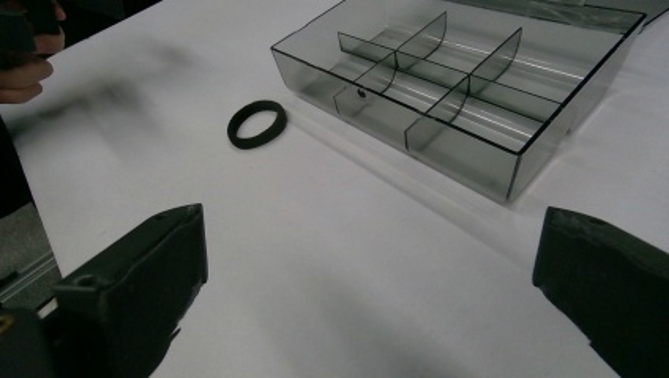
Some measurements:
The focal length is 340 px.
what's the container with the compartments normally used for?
It's normally used to keep small items sorted and organized.
Going by depth from the camera, is the spot at pixel column 499, row 323 the nearer one relative to the box near column 464, row 87?
Yes.
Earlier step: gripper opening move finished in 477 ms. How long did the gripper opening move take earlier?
The gripper opening move took 477 ms.
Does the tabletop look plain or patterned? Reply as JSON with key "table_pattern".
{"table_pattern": "plain"}
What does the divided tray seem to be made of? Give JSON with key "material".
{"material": "transparent plastic"}
